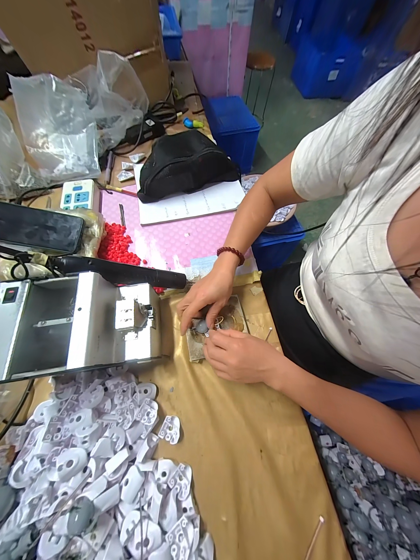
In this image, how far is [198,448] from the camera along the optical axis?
288 mm

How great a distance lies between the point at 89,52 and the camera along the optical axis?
567 millimetres

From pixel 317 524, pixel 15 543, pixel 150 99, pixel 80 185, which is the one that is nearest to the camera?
pixel 15 543

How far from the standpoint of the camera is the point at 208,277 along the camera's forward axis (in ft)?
1.04

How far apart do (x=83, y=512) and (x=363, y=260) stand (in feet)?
1.47

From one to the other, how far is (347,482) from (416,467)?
475 millimetres

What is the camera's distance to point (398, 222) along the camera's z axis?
176mm

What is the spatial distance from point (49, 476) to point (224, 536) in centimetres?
25.9

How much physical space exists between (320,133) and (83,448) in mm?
546

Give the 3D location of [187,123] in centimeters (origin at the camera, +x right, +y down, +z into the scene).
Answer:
(-8.4, -59.2, 66.8)

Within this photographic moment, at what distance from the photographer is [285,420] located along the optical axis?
30.7 centimetres

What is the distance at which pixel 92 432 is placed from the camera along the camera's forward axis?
25.7 centimetres

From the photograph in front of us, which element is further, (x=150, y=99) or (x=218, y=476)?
(x=150, y=99)

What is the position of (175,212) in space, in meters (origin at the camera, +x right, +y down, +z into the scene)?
(-0.094, -0.183, 0.480)

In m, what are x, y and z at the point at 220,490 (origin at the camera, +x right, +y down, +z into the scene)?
(0.015, 0.322, 0.271)

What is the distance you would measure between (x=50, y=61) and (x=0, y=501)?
1092 mm

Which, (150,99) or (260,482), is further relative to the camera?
(150,99)

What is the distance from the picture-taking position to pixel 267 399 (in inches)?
12.47

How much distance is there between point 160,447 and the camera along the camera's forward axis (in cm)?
29.2

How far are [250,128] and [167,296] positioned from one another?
1.84 meters

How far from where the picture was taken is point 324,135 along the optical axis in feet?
0.74

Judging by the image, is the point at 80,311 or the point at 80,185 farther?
the point at 80,185

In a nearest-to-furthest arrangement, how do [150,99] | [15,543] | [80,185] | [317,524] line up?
[15,543]
[317,524]
[80,185]
[150,99]
